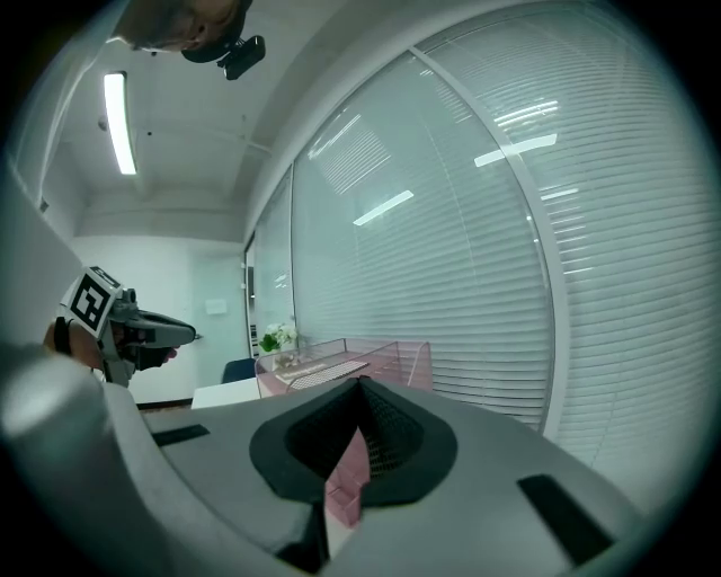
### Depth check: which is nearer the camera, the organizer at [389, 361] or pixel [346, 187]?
The organizer at [389, 361].

